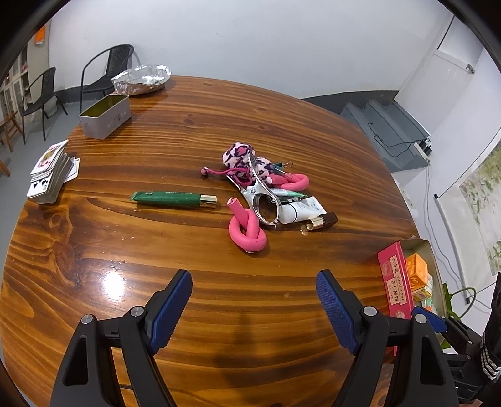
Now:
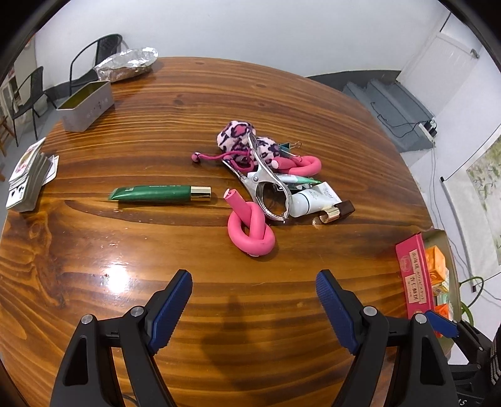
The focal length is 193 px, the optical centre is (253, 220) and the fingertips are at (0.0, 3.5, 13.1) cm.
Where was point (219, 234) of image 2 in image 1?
[221, 235]
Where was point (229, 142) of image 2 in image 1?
[232, 161]
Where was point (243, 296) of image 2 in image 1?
[238, 284]
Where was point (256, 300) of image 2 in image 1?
[249, 288]
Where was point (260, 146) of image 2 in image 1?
[258, 165]
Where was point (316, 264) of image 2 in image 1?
[301, 264]
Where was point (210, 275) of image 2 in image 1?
[212, 266]
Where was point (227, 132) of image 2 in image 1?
[231, 152]
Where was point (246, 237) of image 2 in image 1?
[243, 236]
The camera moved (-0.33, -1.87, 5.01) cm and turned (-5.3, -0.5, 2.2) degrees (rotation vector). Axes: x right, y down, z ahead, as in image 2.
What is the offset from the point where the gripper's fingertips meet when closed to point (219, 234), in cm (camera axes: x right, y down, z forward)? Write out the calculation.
In image 1: (221, 235)
Lens distortion: small
Without the rotation = (221, 235) rotated by (5.3, 0.5, -2.2) degrees = (223, 218)
Parallax in y = 218 - 234 = -16 px
Pixels from centre = 218 - 220 = -2 px
Depth = (focal length * move down - pixels from centre * move ahead) / parallax = (193 * (-1.87) - (-2) * 5.01) / (-16) = (-360.91 - (-10.02)) / (-16) = -350.89 / (-16) = 21.9 cm
Right of the camera = (x - centre x) * depth / focal length = (219 - 253) * 21.9 / 193 = -3.9 cm
Down from the camera = (y - centre y) * depth / focal length = (234 - 220) * 21.9 / 193 = 1.6 cm
From the fingertips = (right, down, depth) - fingertips = (-3.9, 1.6, 21.9) - (0.0, 3.5, 13.1) = (-3.9, -1.9, 8.8) cm
Between the fingers? no
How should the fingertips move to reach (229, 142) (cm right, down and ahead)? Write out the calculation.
In image 1: (232, 161)
Lens distortion: small
Without the rotation = (232, 161) rotated by (5.3, 0.5, -2.2) degrees = (230, 142)
Parallax in x = 230 - 229 = 1 px, too small to triangulate
Estimated depth ~ 23.9 cm
Right of the camera ~ -3.3 cm
Down from the camera ~ -10.2 cm
From the fingertips = (right, down, depth) - fingertips = (-3.3, -10.2, 23.9) - (0.0, 3.5, 13.1) = (-3.3, -13.7, 10.8) cm
Between the fingers? no
